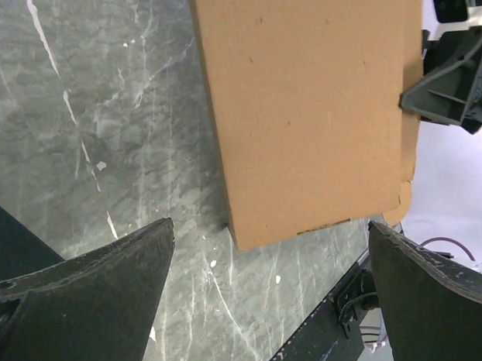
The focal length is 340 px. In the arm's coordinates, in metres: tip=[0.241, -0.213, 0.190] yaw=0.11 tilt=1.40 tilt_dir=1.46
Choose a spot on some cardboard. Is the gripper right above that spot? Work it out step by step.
Cardboard: pixel (301, 57)
Where the gripper would land: (88, 267)
Gap right in the picture ~ 0.060 m
Gap up in the picture ~ 0.160 m
Picture right, in the arm's axes = (cos(yaw), sin(yaw)) = (cos(0.11), sin(0.11)) = (0.994, 0.110)
Picture up, in the arm's axes = (-sin(yaw), cos(yaw)) = (-0.110, 0.994)
Move = gap right * picture right + gap up * picture up = 0.060 * (0.994, 0.110) + 0.160 * (-0.110, 0.994) = (0.042, 0.166) m
New position = tip + move = (0.241, -0.213) + (0.042, 0.166) = (0.283, -0.047) m
Distance to move = sqrt(0.042**2 + 0.166**2) = 0.171 m
Lined up (within 0.02 m)? 0.171 >= 0.02, so no
